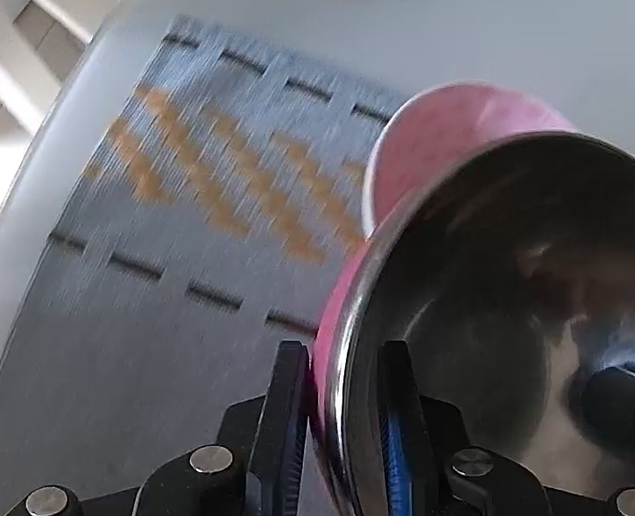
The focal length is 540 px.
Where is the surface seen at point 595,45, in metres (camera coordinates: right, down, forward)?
(0.219, -0.164, 0.360)

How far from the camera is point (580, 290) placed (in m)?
0.136

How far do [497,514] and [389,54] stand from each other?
0.290 m

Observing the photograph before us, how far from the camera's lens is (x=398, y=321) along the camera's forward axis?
136 mm

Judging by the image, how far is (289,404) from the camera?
91mm

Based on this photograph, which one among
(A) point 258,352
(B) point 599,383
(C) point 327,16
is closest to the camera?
(B) point 599,383

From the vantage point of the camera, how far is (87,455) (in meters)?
0.216

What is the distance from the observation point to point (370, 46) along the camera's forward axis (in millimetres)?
305

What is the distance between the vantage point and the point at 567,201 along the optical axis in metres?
0.126

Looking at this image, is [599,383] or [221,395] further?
[221,395]

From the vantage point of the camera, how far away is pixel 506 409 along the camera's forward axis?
14.1 cm

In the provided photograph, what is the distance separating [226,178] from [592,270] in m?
0.183

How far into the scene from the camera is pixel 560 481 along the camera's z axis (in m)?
0.132

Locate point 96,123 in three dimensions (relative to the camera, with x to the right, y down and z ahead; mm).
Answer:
(-114, -67, 254)

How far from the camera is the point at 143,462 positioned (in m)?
0.221

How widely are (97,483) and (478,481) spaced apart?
0.655ft

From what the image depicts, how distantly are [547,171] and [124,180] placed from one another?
7.87 inches

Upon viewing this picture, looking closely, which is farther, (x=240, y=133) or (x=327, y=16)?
(x=327, y=16)

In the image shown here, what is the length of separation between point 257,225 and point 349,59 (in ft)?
0.383

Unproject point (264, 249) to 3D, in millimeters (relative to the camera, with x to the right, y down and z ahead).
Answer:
(-25, -4, 259)

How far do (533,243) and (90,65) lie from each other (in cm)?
24.2

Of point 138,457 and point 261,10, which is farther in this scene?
point 261,10

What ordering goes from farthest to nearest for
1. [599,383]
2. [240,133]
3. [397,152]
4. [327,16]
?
[327,16] → [240,133] → [397,152] → [599,383]
